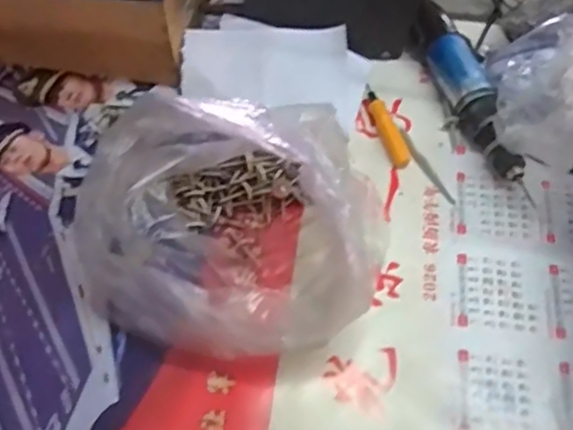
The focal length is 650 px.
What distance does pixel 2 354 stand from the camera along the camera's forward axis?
0.462m

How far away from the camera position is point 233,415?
44.1cm

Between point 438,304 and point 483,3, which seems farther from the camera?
point 483,3

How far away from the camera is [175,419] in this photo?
0.439 meters

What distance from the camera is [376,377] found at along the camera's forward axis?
455mm

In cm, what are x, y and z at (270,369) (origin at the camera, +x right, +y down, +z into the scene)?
(-1.1, 10.8, 45.4)

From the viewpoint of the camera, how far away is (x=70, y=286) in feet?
1.614

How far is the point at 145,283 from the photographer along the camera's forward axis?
1.472 ft

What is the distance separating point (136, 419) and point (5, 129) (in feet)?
0.980

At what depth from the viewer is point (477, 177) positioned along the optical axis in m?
0.549

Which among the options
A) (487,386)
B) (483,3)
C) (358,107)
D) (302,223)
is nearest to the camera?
(487,386)

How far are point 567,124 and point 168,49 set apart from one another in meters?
0.332

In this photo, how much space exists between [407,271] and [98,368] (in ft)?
0.780

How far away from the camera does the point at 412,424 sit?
435mm

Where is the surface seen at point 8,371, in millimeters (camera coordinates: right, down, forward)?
(-192, 108, 456)

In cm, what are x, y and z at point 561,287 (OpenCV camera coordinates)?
(21.2, 5.6, 49.2)

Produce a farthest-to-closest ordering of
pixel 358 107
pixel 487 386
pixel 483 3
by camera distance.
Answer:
pixel 483 3 → pixel 358 107 → pixel 487 386

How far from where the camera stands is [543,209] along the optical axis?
529 millimetres

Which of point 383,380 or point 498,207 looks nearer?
point 383,380

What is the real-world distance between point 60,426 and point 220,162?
0.747 feet

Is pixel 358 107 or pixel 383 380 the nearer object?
pixel 383 380

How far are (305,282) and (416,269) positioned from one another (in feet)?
0.289

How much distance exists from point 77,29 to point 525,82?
15.24 inches
